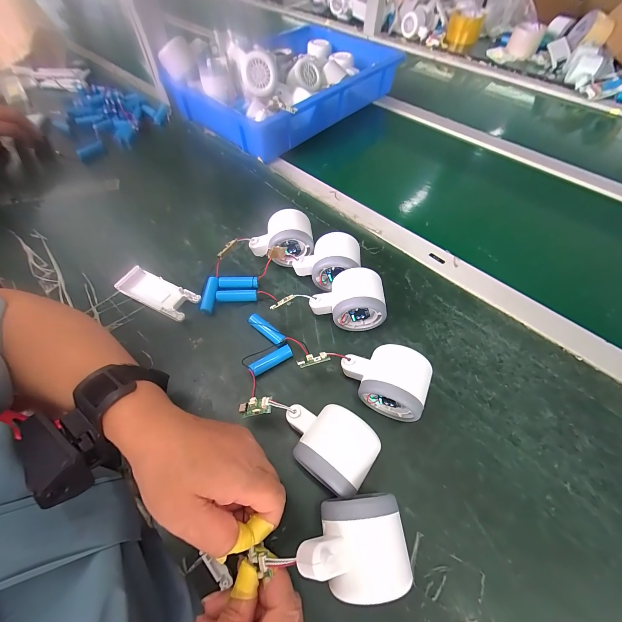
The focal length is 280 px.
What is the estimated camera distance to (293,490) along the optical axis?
0.250 meters

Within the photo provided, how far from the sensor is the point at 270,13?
38.77 inches

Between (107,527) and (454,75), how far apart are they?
135.3 centimetres

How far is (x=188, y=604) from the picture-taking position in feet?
0.901

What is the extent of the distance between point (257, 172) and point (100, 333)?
353 mm

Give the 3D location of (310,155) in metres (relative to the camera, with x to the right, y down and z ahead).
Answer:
(-0.001, -0.312, 0.556)

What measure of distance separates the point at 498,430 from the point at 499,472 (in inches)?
1.48

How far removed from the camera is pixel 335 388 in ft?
0.976

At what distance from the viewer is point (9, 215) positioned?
0.416m

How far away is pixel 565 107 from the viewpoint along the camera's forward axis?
26.73 inches

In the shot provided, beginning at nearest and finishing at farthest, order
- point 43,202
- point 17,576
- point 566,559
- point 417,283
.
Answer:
point 17,576
point 566,559
point 417,283
point 43,202

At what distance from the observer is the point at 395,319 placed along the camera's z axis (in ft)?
1.119

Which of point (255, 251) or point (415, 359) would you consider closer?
point (415, 359)

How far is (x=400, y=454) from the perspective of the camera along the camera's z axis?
0.264 meters

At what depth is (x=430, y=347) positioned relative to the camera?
32.3cm

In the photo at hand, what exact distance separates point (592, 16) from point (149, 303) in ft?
3.960

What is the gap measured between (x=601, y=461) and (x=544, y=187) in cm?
87.6

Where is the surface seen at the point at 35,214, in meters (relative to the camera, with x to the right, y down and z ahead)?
(-0.424, -0.148, 0.426)

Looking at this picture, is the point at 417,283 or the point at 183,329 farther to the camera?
the point at 417,283

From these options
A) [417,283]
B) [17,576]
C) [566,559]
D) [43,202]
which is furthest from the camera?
[43,202]

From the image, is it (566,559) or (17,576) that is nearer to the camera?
(17,576)

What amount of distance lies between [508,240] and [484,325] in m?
0.906

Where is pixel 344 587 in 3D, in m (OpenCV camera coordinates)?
(0.021, 0.179, 0.179)
